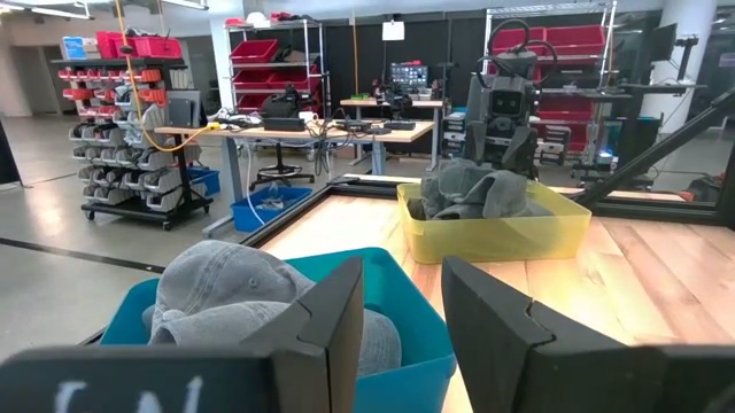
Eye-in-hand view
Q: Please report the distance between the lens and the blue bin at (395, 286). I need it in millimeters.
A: 386
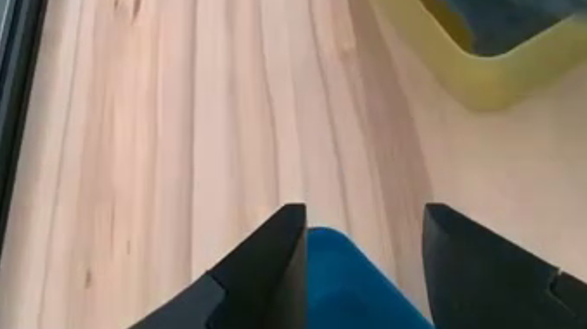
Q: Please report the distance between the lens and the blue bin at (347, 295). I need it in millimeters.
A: 303
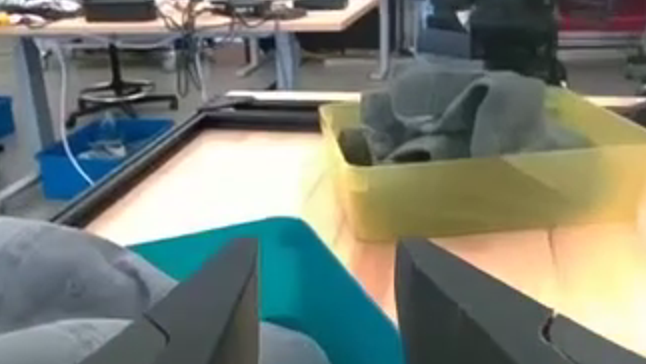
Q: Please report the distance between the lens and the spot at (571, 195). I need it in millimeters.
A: 499
